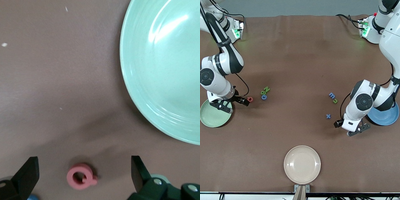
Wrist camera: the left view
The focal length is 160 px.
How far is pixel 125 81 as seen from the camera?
159 mm

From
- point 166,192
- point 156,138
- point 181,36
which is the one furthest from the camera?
point 156,138

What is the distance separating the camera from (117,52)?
0.180m

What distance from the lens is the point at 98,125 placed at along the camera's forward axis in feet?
0.641

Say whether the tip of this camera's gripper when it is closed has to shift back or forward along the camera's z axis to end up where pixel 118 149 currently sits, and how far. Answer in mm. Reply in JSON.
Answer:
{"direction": "forward", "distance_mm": 37}

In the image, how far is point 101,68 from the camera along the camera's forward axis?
0.601 feet

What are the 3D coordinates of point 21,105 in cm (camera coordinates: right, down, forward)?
(-9.5, 0.6, 19.3)

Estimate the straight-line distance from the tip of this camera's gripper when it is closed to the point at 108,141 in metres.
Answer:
0.045

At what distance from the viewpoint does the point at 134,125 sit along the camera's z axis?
194 mm

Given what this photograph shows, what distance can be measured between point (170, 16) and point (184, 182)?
0.199 meters

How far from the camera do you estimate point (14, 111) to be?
19.4 cm

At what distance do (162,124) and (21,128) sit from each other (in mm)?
166

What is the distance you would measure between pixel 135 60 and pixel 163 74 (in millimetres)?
36

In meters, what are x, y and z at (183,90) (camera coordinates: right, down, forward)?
(0.093, -0.011, 0.182)

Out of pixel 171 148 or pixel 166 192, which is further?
pixel 171 148

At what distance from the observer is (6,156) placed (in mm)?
205

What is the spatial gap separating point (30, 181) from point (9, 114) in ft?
0.329

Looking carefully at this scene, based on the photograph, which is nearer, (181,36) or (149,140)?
(181,36)

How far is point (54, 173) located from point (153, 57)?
18.8 centimetres

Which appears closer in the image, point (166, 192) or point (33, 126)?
point (166, 192)

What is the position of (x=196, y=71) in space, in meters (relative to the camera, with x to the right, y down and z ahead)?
(0.105, -0.031, 0.178)

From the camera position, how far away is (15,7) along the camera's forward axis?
0.570ft

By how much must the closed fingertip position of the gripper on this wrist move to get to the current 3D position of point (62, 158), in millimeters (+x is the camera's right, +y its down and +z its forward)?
(-33, 14, 41)

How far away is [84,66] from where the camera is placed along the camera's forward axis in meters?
0.183

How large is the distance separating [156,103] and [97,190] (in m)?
0.136

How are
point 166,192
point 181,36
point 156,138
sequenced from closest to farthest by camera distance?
point 166,192, point 181,36, point 156,138

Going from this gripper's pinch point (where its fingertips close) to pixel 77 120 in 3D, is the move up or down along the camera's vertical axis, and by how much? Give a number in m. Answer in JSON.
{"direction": "up", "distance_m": 0.036}
